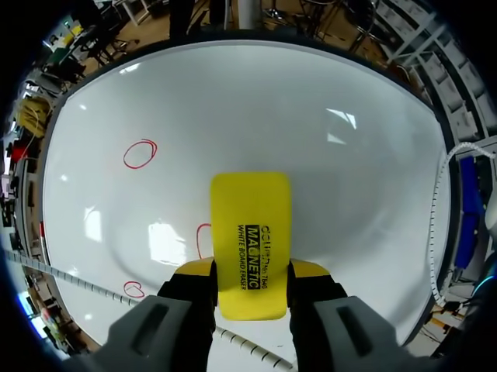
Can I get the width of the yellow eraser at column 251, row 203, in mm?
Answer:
43
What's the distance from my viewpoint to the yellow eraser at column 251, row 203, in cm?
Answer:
9
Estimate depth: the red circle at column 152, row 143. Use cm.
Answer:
13
